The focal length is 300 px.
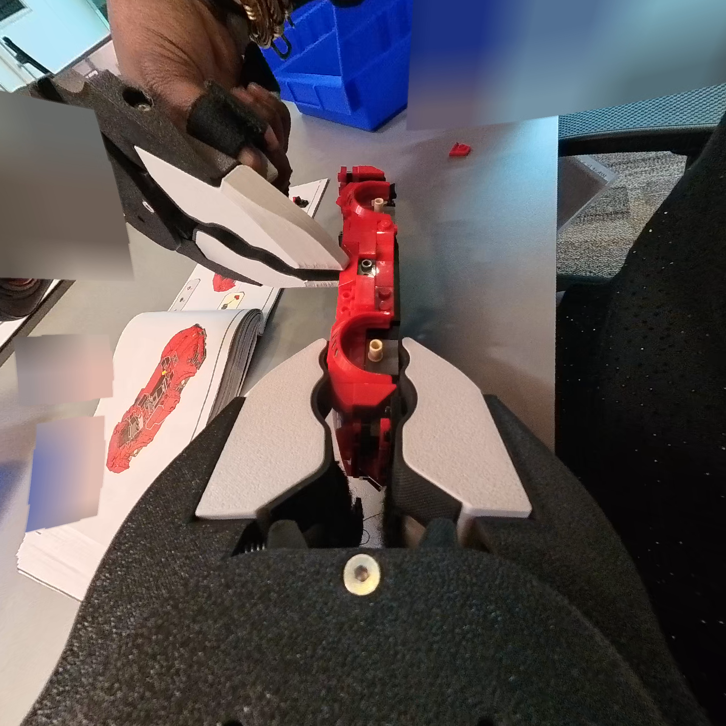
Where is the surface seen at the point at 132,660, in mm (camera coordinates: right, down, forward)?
(-31, 40, 41)

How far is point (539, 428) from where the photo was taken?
13.8 cm

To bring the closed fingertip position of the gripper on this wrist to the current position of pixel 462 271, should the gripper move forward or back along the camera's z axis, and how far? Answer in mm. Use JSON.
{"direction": "forward", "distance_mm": 54}

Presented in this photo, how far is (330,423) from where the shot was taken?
0.170 meters

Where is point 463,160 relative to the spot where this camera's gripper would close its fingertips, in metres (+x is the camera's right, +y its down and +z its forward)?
(0.084, -0.161, 0.111)

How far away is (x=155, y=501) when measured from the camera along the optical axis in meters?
0.066

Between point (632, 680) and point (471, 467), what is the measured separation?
37mm

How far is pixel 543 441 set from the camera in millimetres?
135

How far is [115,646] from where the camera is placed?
0.046 meters

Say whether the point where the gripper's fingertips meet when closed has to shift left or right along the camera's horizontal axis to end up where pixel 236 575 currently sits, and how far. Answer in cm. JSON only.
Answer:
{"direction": "left", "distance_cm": 2.1}

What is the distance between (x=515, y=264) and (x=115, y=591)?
21.6 cm

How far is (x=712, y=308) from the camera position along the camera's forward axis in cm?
13.7

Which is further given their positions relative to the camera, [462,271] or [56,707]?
[462,271]

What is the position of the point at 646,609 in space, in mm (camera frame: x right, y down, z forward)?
(45, 39, 49)

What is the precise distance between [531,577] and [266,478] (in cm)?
5.4

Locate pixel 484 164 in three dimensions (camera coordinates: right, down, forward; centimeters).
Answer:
(9.7, -15.9, 24.4)

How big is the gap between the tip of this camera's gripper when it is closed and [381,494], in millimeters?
73

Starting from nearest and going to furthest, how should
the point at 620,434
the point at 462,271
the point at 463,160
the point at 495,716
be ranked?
the point at 495,716 < the point at 620,434 < the point at 462,271 < the point at 463,160

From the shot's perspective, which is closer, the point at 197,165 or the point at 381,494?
the point at 197,165

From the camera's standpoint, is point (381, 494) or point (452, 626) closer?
point (452, 626)

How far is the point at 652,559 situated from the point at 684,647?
0.024 meters

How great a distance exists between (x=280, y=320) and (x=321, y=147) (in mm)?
257

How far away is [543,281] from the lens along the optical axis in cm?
17.5

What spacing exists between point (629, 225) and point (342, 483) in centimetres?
126.9

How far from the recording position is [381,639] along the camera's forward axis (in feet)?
0.141

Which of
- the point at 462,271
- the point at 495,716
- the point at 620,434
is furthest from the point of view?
the point at 462,271

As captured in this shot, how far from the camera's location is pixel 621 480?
126 millimetres
